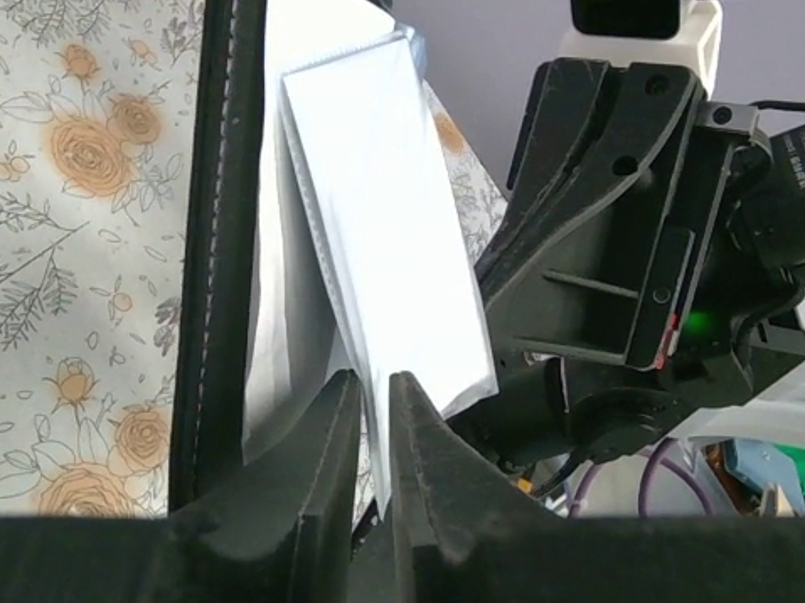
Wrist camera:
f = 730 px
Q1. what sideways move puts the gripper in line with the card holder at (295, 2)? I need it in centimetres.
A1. left by 1.3

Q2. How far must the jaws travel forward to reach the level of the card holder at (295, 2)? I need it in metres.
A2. 0.035

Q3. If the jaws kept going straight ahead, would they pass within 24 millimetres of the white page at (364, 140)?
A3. no

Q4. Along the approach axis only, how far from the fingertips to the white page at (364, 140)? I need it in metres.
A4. 0.030

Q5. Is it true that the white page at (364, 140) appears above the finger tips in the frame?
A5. yes

